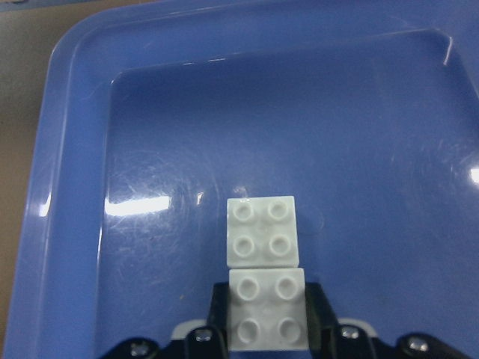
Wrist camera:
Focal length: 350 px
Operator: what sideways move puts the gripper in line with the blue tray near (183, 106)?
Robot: left: 0.048 metres
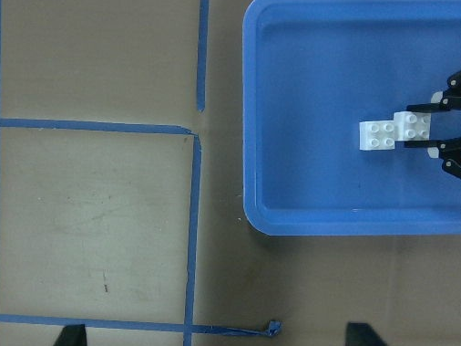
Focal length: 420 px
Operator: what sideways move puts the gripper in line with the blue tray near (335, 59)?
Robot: right: 0.159 metres
